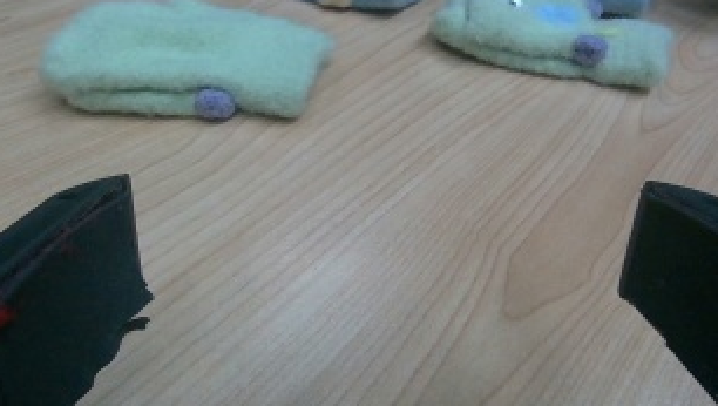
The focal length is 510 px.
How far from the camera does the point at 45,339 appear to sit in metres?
0.064

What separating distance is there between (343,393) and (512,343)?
0.161ft

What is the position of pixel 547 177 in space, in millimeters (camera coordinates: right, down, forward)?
(72, -10, 198)

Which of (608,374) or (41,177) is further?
(41,177)

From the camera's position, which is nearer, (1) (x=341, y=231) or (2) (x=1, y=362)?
(2) (x=1, y=362)

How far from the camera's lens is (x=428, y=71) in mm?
249

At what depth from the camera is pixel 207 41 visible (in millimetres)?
214

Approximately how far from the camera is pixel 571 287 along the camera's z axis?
0.161 metres

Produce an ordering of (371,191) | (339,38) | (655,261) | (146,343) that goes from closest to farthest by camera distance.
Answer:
(655,261) < (146,343) < (371,191) < (339,38)

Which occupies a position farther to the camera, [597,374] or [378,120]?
[378,120]

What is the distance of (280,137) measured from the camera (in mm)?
201

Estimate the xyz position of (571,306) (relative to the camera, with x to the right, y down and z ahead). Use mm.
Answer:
(63, 30, 155)

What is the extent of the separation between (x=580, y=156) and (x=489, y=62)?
7.7 centimetres

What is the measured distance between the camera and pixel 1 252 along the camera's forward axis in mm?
61

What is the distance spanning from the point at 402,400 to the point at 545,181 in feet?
0.348

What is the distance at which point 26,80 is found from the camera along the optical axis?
214 millimetres

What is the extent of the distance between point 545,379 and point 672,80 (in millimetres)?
199

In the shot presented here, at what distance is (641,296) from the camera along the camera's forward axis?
9.1 centimetres

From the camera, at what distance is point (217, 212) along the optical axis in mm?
169

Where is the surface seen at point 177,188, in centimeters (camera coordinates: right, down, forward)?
(-6.4, -0.5, 17.5)

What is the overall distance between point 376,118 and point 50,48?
0.439 ft

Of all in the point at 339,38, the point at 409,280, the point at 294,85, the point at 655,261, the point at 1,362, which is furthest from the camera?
the point at 339,38
